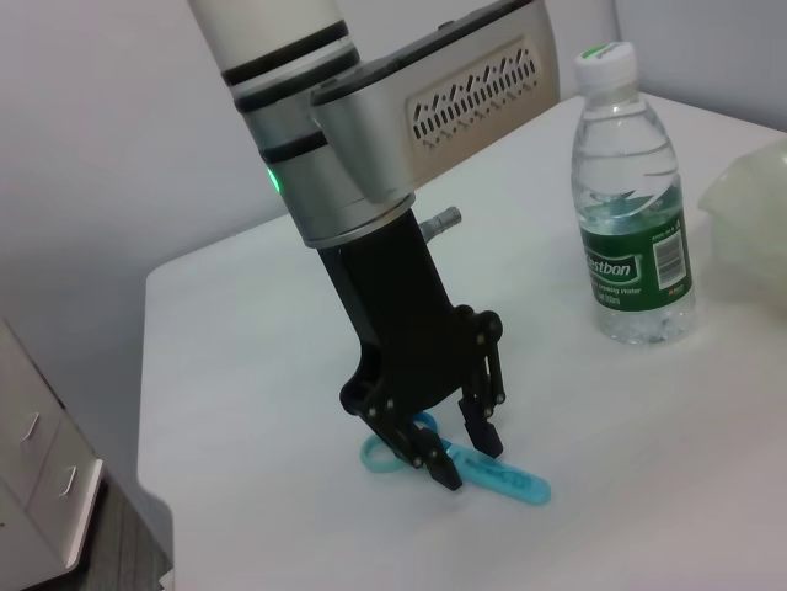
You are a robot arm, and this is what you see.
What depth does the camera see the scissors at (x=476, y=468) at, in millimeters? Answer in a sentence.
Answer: The scissors at (x=476, y=468) has a depth from the camera of 409 millimeters.
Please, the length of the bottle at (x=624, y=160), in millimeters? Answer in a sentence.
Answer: At its longest, the bottle at (x=624, y=160) measures roughly 179 millimeters.
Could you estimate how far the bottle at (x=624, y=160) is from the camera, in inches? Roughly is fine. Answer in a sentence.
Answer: In camera coordinates, the bottle at (x=624, y=160) has a depth of 16 inches.
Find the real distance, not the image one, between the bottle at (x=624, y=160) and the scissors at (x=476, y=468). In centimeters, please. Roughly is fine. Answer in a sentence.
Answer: The vector from the bottle at (x=624, y=160) to the scissors at (x=476, y=468) has a length of 19 centimeters.
